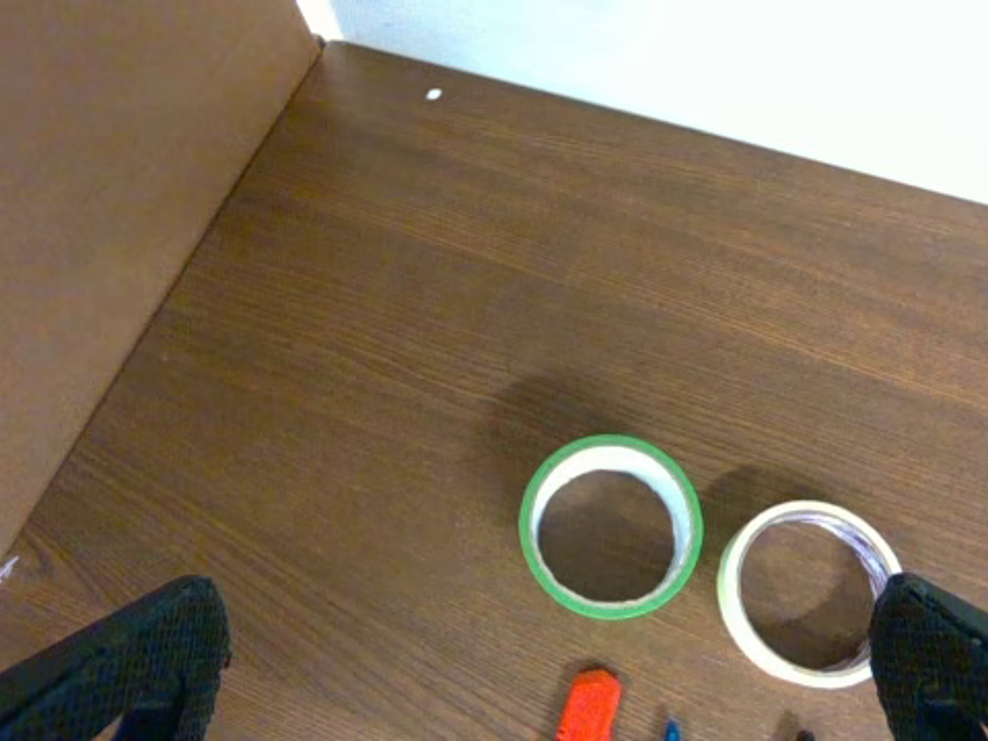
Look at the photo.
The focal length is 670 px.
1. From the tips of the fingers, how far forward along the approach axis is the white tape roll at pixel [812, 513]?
around 0.218 m
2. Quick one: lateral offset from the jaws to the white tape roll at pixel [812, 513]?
0.138 m right
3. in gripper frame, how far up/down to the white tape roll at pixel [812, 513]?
0.154 m down
